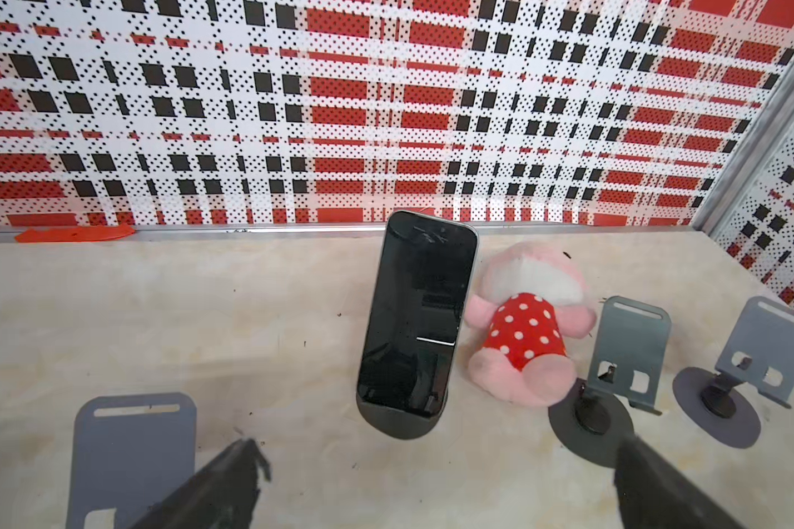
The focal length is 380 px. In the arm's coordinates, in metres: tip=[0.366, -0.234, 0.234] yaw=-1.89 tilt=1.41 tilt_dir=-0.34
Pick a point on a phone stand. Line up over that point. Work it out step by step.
Phone stand: pixel (775, 334)
Spot straight below the gripper: below the picture
Offset right in the picture: about 0.344 m
Offset up in the picture: about 0.190 m
Picture right, in the arm's axes = (cos(yaw), sin(yaw)) = (cos(-1.89), sin(-1.89)) = (-0.314, -0.949)
Picture up, in the arm's axes = (-sin(yaw), cos(yaw)) = (0.949, -0.314)
Move = offset right * picture right + offset up * picture up = 0.344 * (-0.314, -0.949) + 0.190 * (0.949, -0.314) = (0.072, -0.386) m
Target = tip + move = (0.366, -0.234) + (0.072, -0.386) = (0.438, -0.620) m
Distance to move = sqrt(0.072^2 + (-0.386)^2) = 0.393 m
Already lined up (within 0.02 m)? 0.393 >= 0.02, so no
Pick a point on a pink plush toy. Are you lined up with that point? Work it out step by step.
Pink plush toy: pixel (530, 309)
Spot straight below the gripper: below the picture
Offset right in the picture: about 0.120 m
Offset up in the picture: about 0.218 m
Picture right, in the arm's axes = (cos(yaw), sin(yaw)) = (cos(-1.89), sin(-1.89)) = (-0.314, -0.949)
Picture up, in the arm's axes = (-sin(yaw), cos(yaw)) = (0.949, -0.314)
Move = offset right * picture right + offset up * picture up = 0.120 * (-0.314, -0.949) + 0.218 * (0.949, -0.314) = (0.169, -0.182) m
Target = tip + move = (0.366, -0.234) + (0.169, -0.182) = (0.535, -0.416) m
Distance to move = sqrt(0.169^2 + (-0.182)^2) = 0.248 m
Lined up (within 0.02 m)? 0.248 >= 0.02, so no
